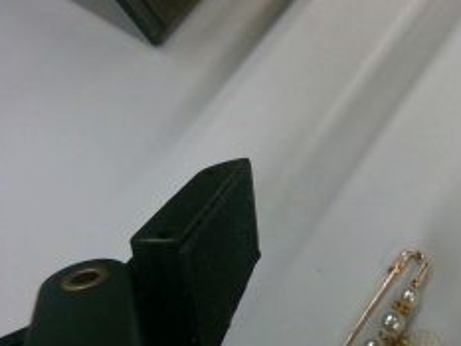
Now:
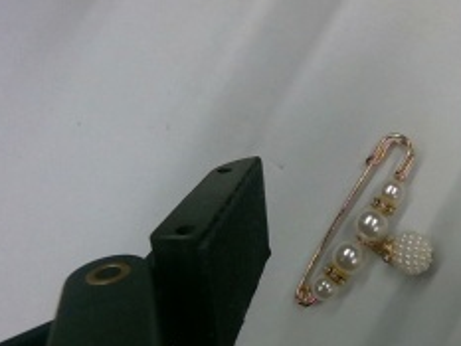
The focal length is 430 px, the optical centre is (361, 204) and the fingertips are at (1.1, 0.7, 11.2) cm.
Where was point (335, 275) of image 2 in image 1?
out of view
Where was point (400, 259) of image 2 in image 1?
out of view
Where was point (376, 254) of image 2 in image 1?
out of view
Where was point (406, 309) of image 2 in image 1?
out of view
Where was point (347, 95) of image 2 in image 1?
[374, 217]
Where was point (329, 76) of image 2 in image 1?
[361, 201]
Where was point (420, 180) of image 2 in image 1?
[431, 288]
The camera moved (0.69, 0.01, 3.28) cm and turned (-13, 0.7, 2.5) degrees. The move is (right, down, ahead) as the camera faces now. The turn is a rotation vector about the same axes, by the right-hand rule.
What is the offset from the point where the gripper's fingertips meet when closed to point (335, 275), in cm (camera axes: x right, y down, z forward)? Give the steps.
Match in image 1: out of view, so can't triangulate
Estimated depth ≈ 12.5 cm
Right of the camera = (x - centre x) * depth / focal length = (335 - 361) * 12.5 / 430 = -0.8 cm
Down from the camera = (y - centre y) * depth / focal length = (275 - 204) * 12.5 / 430 = 2.1 cm
From the fingertips = (right, down, depth) - fingertips = (-0.8, 2.1, 12.5) - (1.1, 0.7, 11.2) = (-1.9, 1.4, 1.3) cm
Would closing now pinch that exact spot? maybe
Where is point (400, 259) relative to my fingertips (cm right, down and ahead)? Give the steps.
Match in image 1: out of view, so can't triangulate
Estimated depth ≈ 12.4 cm
Right of the camera = (x - centre x) * depth / focal length = (400 - 361) * 12.4 / 430 = 1.1 cm
Down from the camera = (y - centre y) * depth / focal length = (259 - 204) * 12.4 / 430 = 1.6 cm
From the fingertips = (right, down, depth) - fingertips = (1.1, 1.6, 12.4) - (1.1, 0.7, 11.2) = (0.0, 0.9, 1.2) cm
Would closing now pinch that exact spot? maybe
